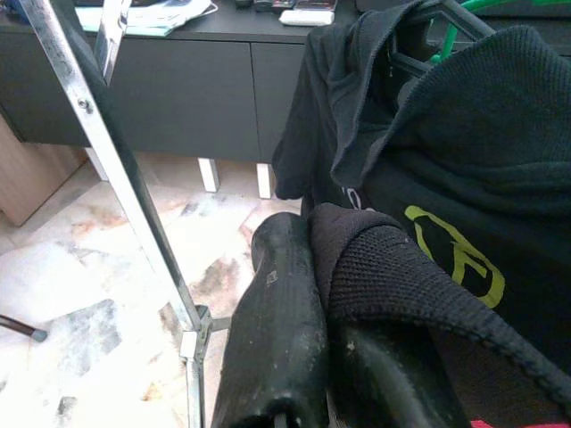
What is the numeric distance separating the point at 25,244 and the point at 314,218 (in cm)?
129.3

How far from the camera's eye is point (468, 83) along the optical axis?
135 mm

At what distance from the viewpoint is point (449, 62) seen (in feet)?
0.44

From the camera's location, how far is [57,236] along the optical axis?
1116mm

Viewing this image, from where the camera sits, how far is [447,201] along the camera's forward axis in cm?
17.6

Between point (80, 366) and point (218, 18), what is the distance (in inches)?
33.94

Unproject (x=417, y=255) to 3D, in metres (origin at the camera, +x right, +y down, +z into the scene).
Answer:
(0.022, 0.008, 0.064)

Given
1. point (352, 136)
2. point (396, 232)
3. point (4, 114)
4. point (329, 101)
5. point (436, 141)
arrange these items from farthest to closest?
point (4, 114), point (329, 101), point (352, 136), point (436, 141), point (396, 232)

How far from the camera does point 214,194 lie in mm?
1250

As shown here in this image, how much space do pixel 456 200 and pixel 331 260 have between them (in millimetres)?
126

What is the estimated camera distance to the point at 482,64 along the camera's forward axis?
0.423 ft

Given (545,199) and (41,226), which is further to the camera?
(41,226)

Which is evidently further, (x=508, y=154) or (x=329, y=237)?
(x=508, y=154)

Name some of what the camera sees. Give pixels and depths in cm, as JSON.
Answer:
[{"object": "black garment", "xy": [428, 178], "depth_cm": 18.1}]

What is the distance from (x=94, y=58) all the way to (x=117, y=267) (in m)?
0.89

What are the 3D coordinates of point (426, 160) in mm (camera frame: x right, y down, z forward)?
(67, -26, 180)

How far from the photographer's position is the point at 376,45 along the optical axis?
0.19 metres

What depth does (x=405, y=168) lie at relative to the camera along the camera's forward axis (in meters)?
0.19
